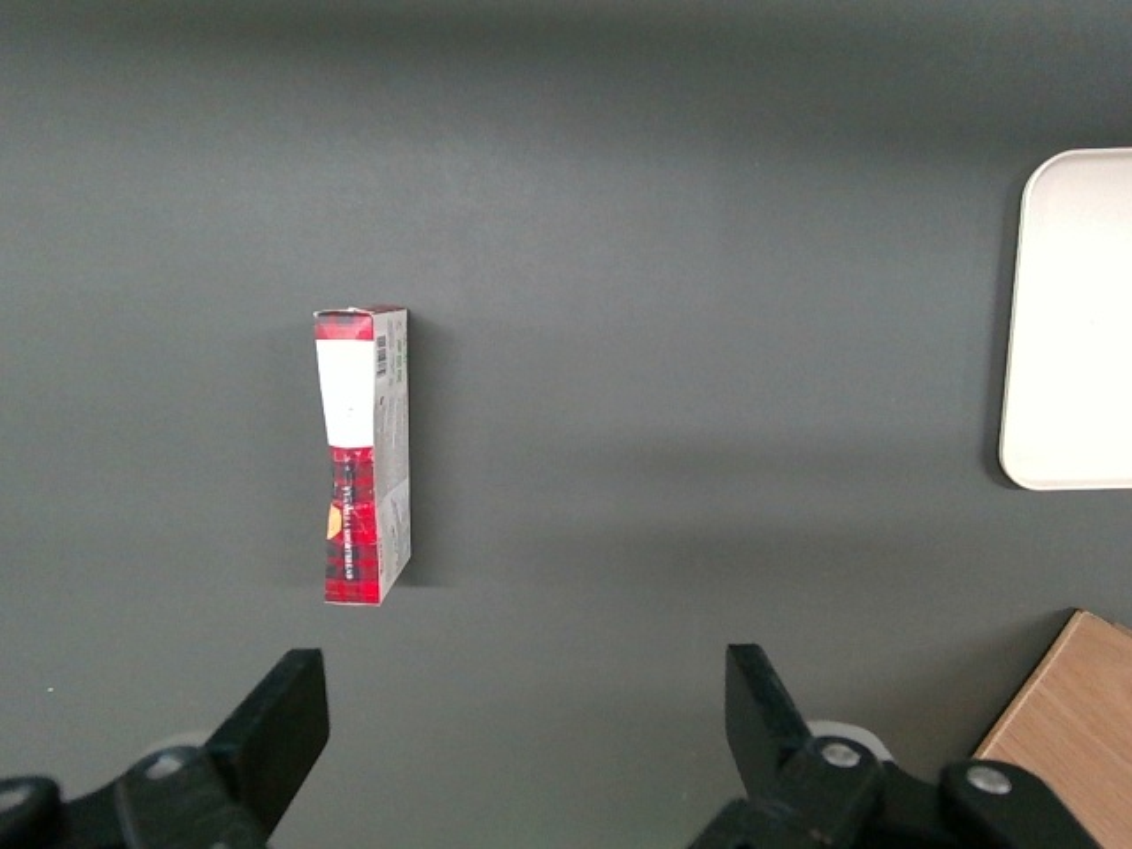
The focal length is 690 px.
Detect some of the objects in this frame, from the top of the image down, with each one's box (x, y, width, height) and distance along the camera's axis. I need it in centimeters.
white tray: [999, 149, 133, 341]; 54.9 cm
red and white box: [315, 306, 95, 299]; 43.8 cm
brown wooden block: [975, 610, 157, 239]; 54.8 cm

